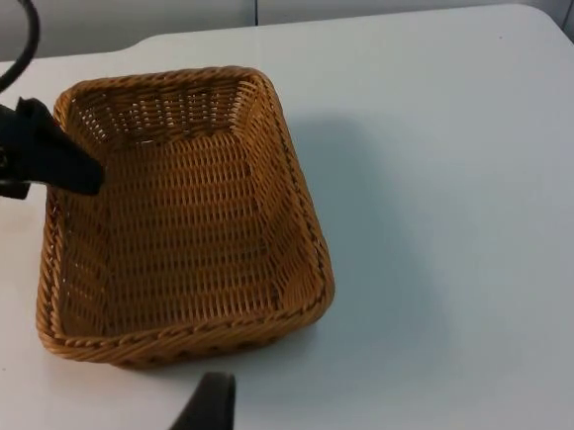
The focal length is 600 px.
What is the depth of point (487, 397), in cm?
41.8
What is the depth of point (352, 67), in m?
0.68
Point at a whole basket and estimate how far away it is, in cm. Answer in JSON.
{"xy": [181, 218], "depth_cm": 53.1}
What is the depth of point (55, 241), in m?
0.44
